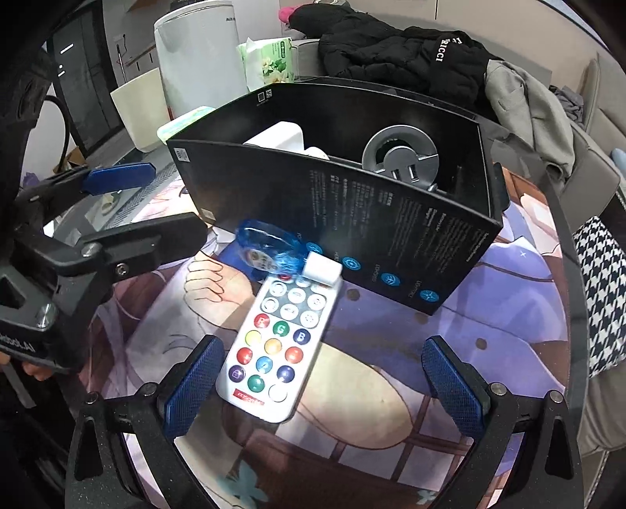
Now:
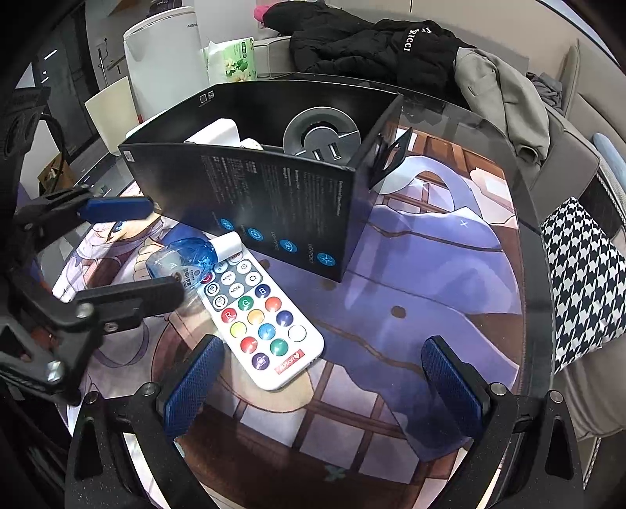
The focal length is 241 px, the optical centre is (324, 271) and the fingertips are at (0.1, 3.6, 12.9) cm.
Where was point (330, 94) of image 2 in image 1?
[410, 111]
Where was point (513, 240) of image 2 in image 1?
[559, 270]
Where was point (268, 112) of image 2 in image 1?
[337, 121]
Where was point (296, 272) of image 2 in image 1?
[389, 304]
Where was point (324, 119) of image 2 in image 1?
[402, 137]
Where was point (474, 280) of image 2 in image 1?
[534, 311]
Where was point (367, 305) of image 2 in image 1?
[457, 338]
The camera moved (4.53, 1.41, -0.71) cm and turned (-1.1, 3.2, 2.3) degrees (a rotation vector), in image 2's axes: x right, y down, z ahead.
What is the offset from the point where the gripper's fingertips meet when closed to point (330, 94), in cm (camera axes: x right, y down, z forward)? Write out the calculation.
In image 1: (410, 111)
Lens distortion: too large to triangulate
Depth ≈ 14.8 cm
Right of the camera ≈ 0.5 cm
Down from the camera ≈ -13.7 cm
Offset = (right, down, depth) − fingertips = (0.5, -13.7, 14.8) − (0.1, 3.6, 12.9) = (0.4, -17.3, 1.9) cm
Would closing now pinch that exact spot? no
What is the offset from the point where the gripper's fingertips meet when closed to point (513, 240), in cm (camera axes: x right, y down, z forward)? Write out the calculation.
In image 1: (559, 270)
Lens distortion: too large to triangulate
Depth ≈ 15.8 cm
Right of the camera ≈ 16.3 cm
Down from the camera ≈ -2.7 cm
Offset = (right, down, depth) − fingertips = (16.3, -2.7, 15.8) − (0.1, 3.6, 12.9) = (16.2, -6.3, 2.9) cm
Would closing now pinch that exact spot? no
